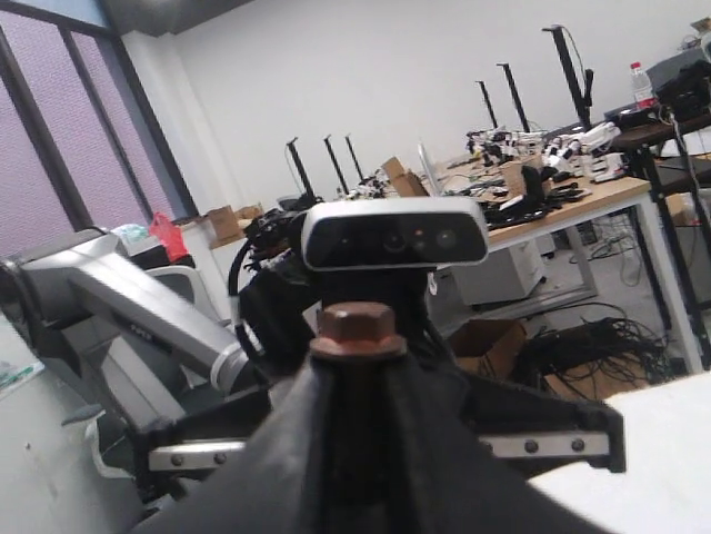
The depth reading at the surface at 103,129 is 13.6 feet.
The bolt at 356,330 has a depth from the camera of 0.4 feet.
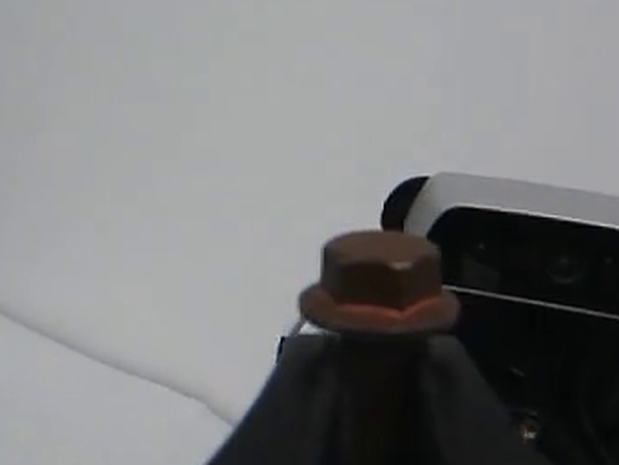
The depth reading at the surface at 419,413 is 0.3 feet.
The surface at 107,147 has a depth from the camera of 2.4 feet.
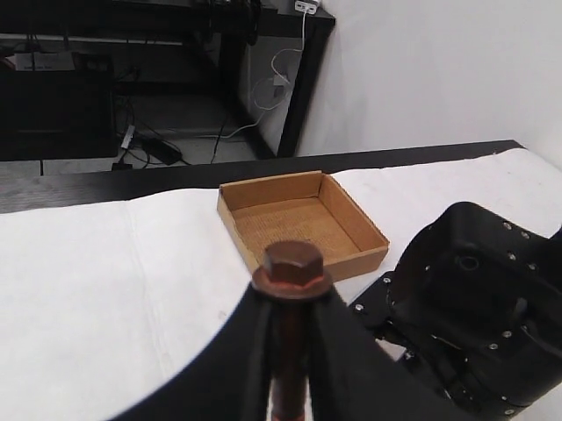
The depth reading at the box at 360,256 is 1.6 feet.
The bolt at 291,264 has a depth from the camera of 0.3 feet.
